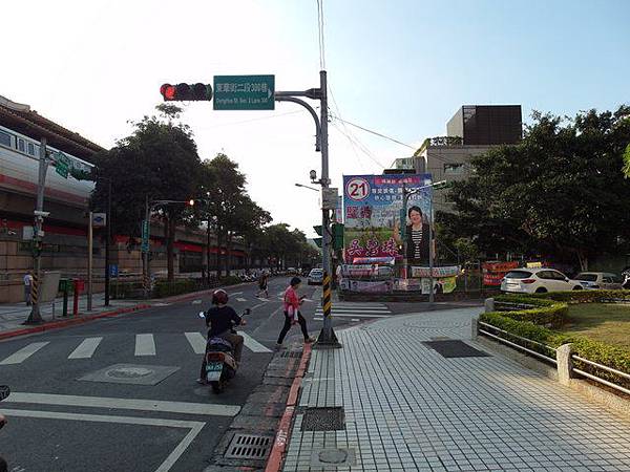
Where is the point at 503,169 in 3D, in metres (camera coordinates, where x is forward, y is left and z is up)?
(35.22, -13.32, 4.71)

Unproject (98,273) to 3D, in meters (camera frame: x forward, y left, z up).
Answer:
(39.88, 17.35, -2.98)

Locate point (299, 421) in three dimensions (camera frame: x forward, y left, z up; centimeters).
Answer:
(632, 19, -235)

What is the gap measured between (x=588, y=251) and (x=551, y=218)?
18.5 feet

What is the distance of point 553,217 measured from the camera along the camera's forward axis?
3155 cm

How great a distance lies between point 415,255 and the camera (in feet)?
139

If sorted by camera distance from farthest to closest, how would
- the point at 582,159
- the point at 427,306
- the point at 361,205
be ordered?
the point at 361,205 > the point at 582,159 > the point at 427,306

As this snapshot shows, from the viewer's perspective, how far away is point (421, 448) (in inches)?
205

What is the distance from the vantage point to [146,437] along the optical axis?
5926mm

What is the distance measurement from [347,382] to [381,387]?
0.70m

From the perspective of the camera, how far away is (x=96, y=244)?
41.6 metres

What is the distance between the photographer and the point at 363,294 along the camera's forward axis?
2961cm

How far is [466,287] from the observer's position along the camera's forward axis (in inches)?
1169

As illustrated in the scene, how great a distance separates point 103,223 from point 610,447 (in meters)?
23.9

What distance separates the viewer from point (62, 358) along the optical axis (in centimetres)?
1077

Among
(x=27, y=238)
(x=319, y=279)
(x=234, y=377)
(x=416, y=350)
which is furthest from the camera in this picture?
(x=319, y=279)

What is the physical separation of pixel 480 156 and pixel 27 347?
3391cm

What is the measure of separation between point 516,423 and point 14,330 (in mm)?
15423

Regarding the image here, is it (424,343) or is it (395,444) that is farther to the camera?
(424,343)

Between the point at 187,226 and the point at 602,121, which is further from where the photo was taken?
the point at 187,226

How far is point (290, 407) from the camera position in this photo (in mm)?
6949

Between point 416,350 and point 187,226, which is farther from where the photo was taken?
point 187,226

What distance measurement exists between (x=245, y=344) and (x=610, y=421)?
8.88 m
